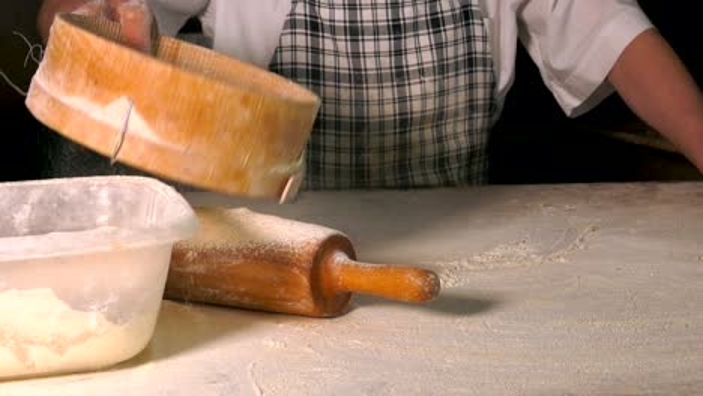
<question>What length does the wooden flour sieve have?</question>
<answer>The longest side of the wooden flour sieve is approximately 0.25 m.</answer>
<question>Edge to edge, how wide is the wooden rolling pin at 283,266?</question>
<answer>Width-wise, the wooden rolling pin at 283,266 comes in at 0.09 m.</answer>
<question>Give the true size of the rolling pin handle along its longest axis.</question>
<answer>Judging from the image, the rolling pin handle is about 0.10 m long.</answer>
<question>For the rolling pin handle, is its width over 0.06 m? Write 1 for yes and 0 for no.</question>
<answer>0</answer>
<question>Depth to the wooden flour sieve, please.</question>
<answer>The distance from the camera to the wooden flour sieve is 1.57 m.</answer>
